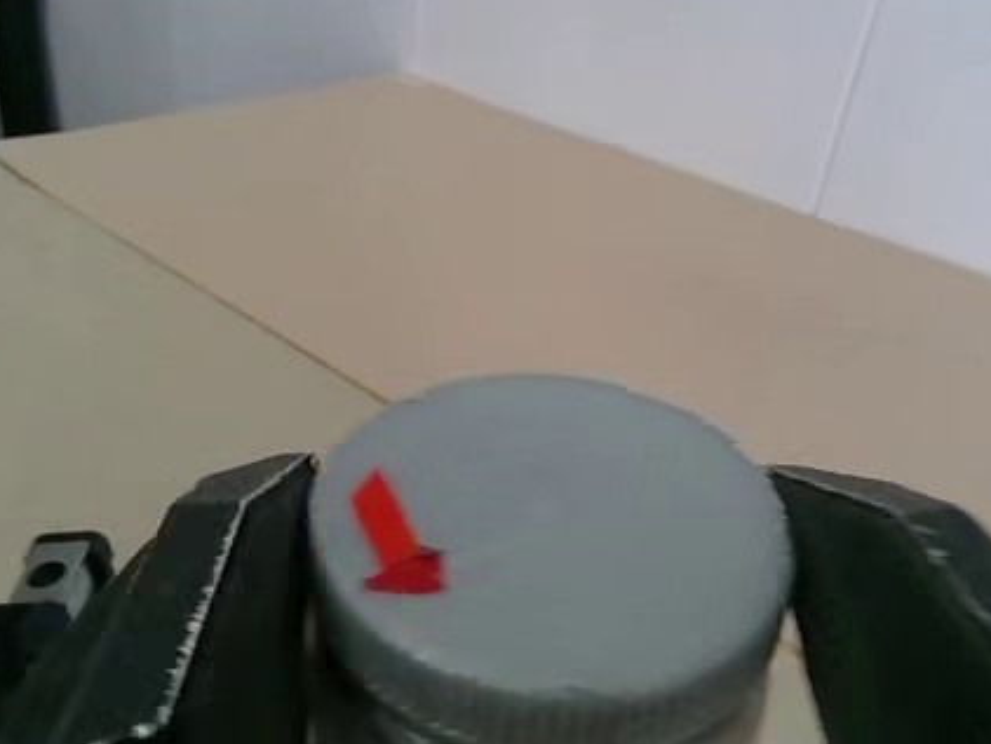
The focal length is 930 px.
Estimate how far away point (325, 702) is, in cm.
8.5
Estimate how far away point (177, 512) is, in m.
0.077
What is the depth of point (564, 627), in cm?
7.5
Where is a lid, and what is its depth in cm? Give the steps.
Position in the image: (548, 526)
Edges: (320, 567), (790, 567)
Apparent size = 790 − 320 = 470 px
Real size ≈ 4.1 cm
Distance = focal length × real size ÷ apparent size = 930 × 4.1 ÷ 470 = 8.1 cm
